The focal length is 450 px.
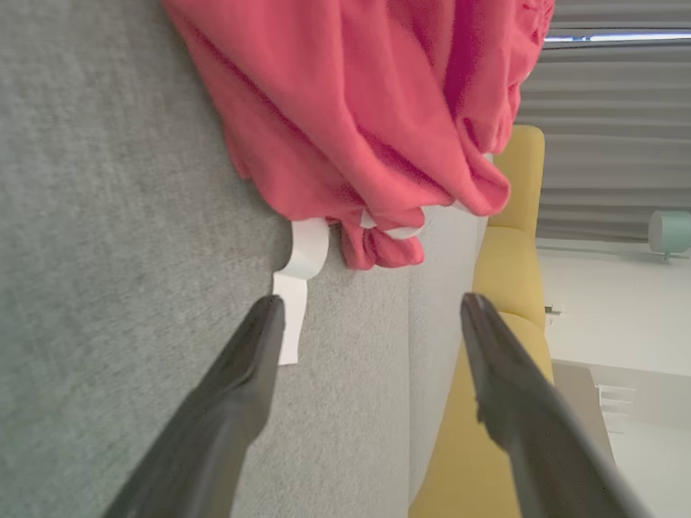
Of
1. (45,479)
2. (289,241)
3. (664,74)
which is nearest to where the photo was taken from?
(45,479)

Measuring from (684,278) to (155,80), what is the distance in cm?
341.7

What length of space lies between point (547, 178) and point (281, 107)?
12.344 feet

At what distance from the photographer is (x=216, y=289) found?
0.134 metres

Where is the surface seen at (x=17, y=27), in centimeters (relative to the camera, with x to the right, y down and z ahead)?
(-5.8, -4.1, 8.1)

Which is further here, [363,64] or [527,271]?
[527,271]

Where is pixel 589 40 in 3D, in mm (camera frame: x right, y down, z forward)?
(1725, -1550, 3056)

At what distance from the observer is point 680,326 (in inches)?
83.84

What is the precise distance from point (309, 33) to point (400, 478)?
0.390 m

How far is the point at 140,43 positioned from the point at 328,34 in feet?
0.140

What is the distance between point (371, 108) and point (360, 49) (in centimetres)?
1.5

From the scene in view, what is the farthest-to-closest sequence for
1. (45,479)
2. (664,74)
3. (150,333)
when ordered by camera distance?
1. (664,74)
2. (150,333)
3. (45,479)

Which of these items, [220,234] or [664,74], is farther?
[664,74]

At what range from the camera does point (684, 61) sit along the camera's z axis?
2.906 m

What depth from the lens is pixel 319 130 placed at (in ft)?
0.363

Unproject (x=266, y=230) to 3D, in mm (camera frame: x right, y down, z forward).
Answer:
(-26, -10, 153)

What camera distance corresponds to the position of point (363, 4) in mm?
111

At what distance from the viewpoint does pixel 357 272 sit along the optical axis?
0.238m

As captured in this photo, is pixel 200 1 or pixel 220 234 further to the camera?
pixel 220 234

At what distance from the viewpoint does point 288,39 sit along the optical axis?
0.100 meters

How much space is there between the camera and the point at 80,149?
9.3 centimetres

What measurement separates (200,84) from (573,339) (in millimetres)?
2318

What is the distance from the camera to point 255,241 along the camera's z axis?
14.9cm
